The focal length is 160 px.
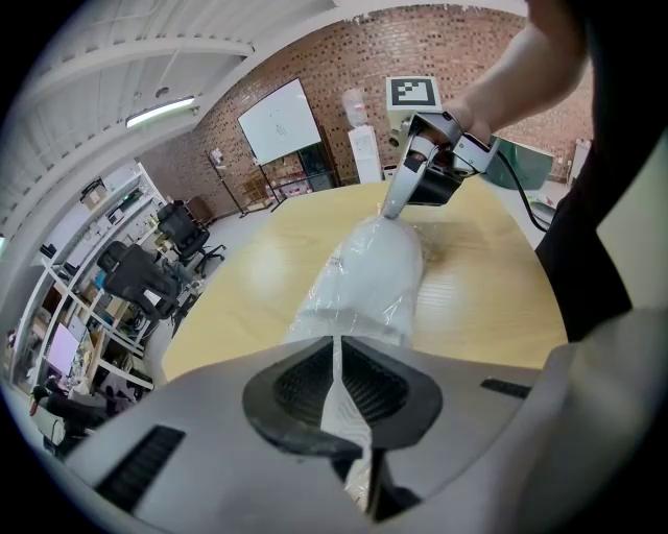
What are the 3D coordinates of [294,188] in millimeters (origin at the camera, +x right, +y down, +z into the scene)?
(-699, -1272, 2532)

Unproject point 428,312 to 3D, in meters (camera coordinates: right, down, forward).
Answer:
(0.093, 0.051, 0.141)

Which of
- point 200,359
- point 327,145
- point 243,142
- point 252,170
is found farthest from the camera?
point 252,170

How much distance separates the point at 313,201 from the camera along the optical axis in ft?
1.433

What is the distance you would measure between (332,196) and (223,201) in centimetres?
457.0

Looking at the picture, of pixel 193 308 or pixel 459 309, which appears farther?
pixel 193 308

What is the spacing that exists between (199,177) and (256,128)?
2.844 m

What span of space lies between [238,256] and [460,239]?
0.451 m

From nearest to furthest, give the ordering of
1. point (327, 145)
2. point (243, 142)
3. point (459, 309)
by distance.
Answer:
point (459, 309) → point (327, 145) → point (243, 142)

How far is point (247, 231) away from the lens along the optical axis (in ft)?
8.275

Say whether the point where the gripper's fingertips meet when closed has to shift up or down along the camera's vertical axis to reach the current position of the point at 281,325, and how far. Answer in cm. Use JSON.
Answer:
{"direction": "down", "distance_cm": 3.0}

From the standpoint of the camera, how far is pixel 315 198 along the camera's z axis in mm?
449

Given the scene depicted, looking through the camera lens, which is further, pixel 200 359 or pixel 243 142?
pixel 243 142

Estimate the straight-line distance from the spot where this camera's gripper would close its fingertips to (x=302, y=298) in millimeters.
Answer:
115

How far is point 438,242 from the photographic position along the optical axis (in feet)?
0.649

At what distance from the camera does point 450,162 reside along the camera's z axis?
156mm

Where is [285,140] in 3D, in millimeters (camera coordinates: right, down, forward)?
(-697, -1703, 1829)

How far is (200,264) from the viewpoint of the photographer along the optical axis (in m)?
2.084

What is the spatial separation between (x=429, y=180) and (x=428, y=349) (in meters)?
0.207

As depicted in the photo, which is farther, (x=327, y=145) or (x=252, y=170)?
(x=252, y=170)

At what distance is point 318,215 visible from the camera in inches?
14.45

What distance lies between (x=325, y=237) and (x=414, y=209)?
0.582ft

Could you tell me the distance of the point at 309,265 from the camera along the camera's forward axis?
0.255 metres

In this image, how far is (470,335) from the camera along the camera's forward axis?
111 mm

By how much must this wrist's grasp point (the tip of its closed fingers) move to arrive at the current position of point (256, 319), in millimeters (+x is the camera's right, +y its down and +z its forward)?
(-124, 31, 99)

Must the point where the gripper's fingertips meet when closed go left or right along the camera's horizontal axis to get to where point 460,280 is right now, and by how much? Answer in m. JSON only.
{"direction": "right", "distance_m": 0.133}

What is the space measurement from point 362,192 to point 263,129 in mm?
2457
